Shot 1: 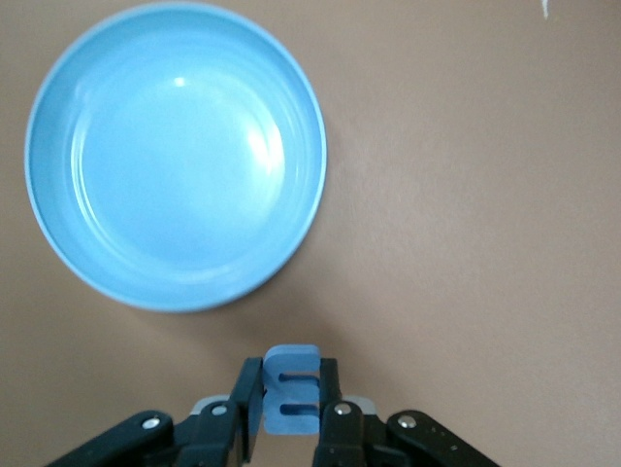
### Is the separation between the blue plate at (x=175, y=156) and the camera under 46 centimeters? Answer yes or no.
yes

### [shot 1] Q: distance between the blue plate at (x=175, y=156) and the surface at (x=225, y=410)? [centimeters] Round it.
~19 centimeters

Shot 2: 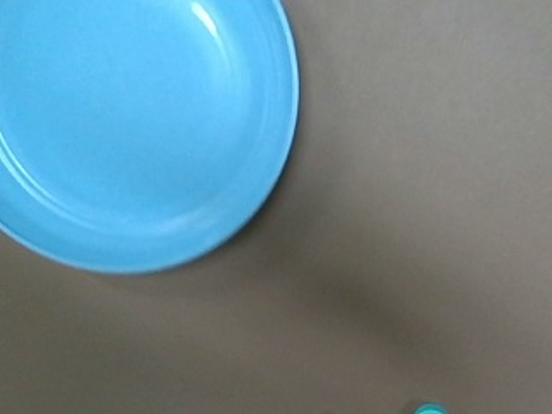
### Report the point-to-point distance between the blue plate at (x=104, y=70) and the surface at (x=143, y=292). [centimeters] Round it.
~13 centimeters

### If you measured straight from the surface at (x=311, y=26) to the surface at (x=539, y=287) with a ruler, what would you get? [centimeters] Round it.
~19 centimeters

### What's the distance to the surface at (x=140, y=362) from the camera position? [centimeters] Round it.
~40 centimeters

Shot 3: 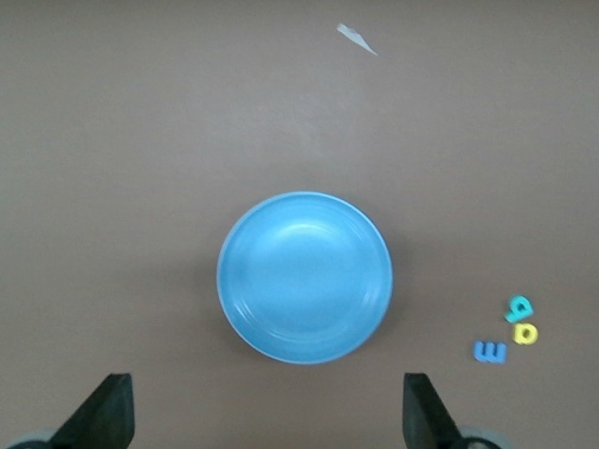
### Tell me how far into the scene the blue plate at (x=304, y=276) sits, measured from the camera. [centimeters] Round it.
~54 centimeters

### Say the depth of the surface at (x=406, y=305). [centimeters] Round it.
~55 centimeters

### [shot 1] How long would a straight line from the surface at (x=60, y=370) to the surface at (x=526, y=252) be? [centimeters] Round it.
~34 centimeters

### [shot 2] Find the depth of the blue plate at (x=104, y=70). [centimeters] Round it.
~37 centimeters

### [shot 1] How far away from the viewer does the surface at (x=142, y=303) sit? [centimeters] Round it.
~24 centimeters

